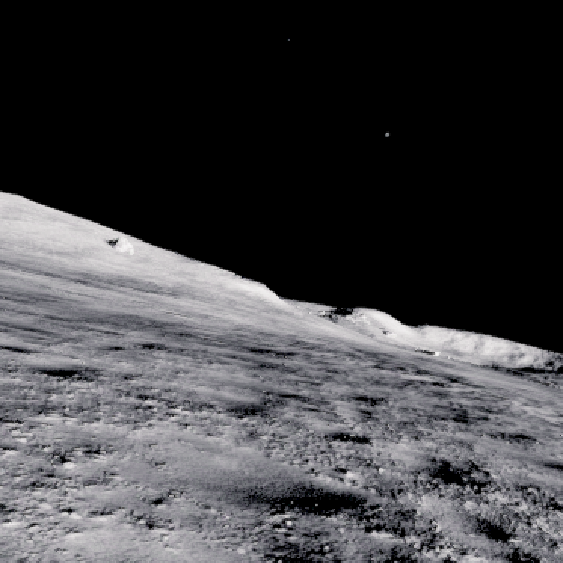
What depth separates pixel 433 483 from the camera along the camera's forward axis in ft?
15.0

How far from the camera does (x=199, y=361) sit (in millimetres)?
8649

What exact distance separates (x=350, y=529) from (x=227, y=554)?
1.02m

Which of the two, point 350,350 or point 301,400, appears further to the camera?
point 350,350

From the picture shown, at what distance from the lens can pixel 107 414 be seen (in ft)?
12.6

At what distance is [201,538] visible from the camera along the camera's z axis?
2.27m

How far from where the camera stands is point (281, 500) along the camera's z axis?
10.1ft

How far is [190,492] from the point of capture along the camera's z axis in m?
2.76

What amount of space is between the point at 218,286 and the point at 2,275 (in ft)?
182

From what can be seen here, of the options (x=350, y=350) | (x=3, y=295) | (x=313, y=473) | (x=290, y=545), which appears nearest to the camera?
(x=290, y=545)

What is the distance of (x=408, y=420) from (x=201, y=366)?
3.46m

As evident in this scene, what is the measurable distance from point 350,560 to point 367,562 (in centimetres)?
10

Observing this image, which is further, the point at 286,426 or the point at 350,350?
the point at 350,350

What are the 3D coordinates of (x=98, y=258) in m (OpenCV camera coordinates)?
(-24.06, -2.80, 60.51)

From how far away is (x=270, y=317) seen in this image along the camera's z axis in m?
52.2

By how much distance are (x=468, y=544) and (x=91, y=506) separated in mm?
2433

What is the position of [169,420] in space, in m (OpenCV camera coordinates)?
(-1.02, 1.27, 4.22)

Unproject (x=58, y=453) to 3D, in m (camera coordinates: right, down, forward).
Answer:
(-1.36, 1.06, 2.74)

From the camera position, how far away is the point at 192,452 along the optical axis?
3518 mm

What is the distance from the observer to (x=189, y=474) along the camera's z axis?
3045 millimetres

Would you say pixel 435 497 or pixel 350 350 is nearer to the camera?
pixel 435 497

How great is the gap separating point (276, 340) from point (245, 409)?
16.6 m

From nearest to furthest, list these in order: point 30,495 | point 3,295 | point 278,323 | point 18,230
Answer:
point 30,495 → point 3,295 → point 278,323 → point 18,230
